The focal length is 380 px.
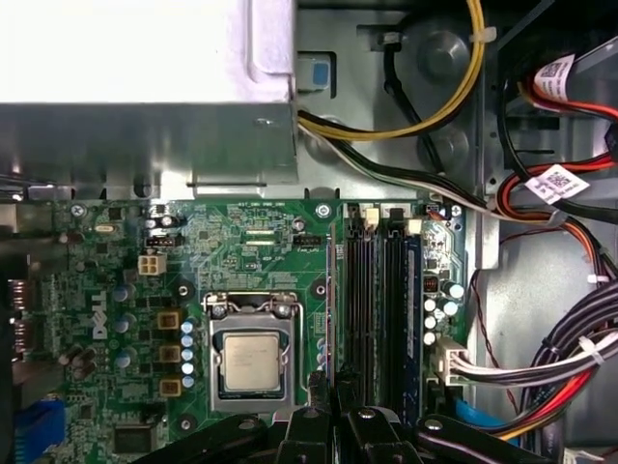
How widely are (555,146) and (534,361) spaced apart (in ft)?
0.40

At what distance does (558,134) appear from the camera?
216 millimetres

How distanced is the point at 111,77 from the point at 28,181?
6.73 inches

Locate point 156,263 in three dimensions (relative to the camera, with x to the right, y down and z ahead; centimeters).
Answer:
(-7.8, 1.3, 19.6)

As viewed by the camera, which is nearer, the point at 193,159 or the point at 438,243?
the point at 193,159

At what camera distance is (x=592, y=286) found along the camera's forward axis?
9.09 inches

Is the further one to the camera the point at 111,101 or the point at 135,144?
the point at 135,144

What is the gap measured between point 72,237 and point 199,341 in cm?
8.9

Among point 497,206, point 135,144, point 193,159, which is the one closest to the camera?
point 135,144

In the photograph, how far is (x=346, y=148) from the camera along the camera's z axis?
19.7cm

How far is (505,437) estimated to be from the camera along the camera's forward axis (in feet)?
0.55

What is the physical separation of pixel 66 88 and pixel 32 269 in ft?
0.50

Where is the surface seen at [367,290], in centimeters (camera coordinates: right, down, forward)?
(3.2, 2.9, 20.7)

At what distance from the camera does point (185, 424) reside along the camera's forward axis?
212mm

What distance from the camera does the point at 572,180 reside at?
130mm

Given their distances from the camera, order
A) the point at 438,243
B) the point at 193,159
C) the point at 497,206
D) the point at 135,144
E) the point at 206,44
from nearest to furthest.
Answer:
the point at 206,44 < the point at 135,144 < the point at 193,159 < the point at 497,206 < the point at 438,243

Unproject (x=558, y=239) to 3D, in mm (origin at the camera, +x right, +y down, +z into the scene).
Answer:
(151, 1, 228)

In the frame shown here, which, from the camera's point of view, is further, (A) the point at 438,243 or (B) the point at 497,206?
(A) the point at 438,243

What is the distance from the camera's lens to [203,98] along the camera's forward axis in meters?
0.07

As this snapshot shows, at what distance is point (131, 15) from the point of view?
6.5 centimetres

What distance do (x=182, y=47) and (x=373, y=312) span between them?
0.17 m

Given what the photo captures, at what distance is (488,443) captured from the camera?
0.09 meters
